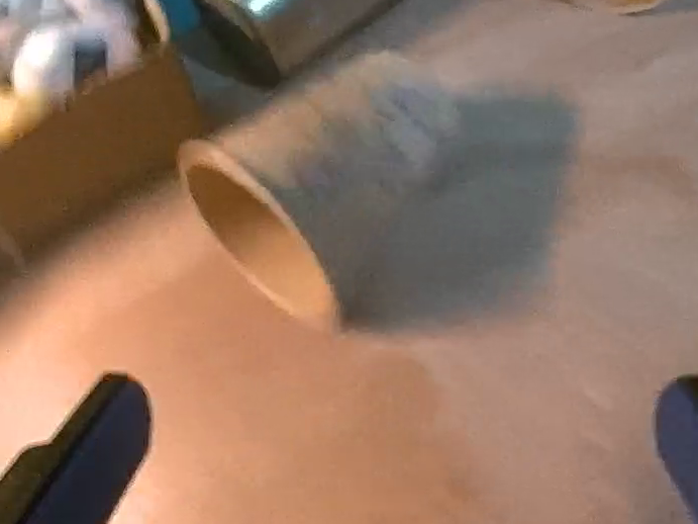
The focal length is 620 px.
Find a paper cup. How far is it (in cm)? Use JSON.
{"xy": [303, 183], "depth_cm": 17.7}
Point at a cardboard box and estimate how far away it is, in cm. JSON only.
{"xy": [112, 138], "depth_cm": 23.9}
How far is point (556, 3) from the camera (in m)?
0.307
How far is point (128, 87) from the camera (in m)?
0.229
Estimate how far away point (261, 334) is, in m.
0.215
